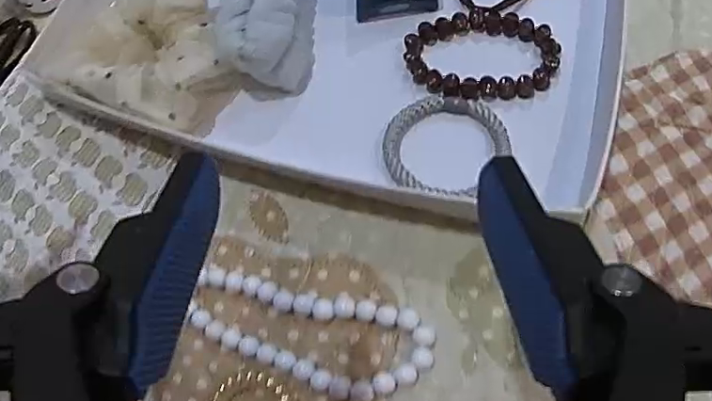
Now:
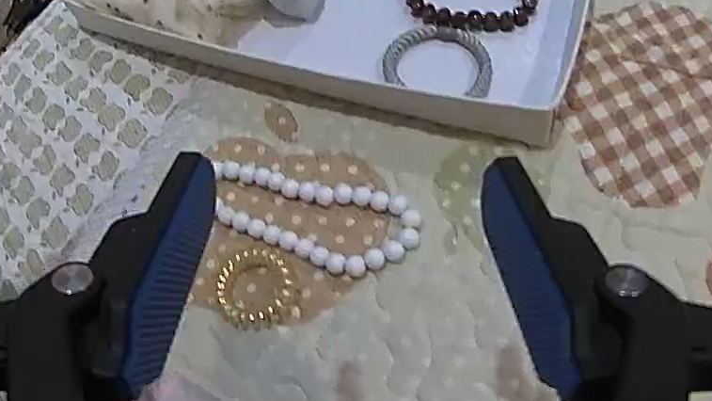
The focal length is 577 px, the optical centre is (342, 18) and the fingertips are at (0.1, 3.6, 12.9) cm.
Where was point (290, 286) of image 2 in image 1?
out of view
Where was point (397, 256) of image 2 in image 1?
[409, 380]
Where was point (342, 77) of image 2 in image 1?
[337, 173]
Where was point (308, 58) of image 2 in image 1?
[295, 143]
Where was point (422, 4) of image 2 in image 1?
[425, 69]
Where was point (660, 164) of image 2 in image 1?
[706, 250]
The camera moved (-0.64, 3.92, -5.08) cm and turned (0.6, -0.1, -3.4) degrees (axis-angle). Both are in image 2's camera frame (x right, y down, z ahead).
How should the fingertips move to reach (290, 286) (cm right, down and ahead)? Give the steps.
Match in image 1: out of view, so can't triangulate
Depth by eye ≈ 24.8 cm
Right of the camera ≈ -2.4 cm
Down from the camera ≈ 12.5 cm
From the fingertips = (right, down, depth) - fingertips = (-2.4, 12.5, 24.8) - (0.1, 3.6, 12.9) = (-2.5, 8.9, 11.9) cm
Between the fingers? no
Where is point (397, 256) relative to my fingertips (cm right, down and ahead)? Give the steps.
Match in image 1: (409, 380)
Lens distortion: too large to triangulate
Depth by eye ≈ 24.4 cm
Right of the camera ≈ 2.5 cm
Down from the camera ≈ 10.7 cm
From the fingertips = (right, down, depth) - fingertips = (2.5, 10.7, 24.4) - (0.1, 3.6, 12.9) = (2.4, 7.1, 11.5) cm
Between the fingers? no
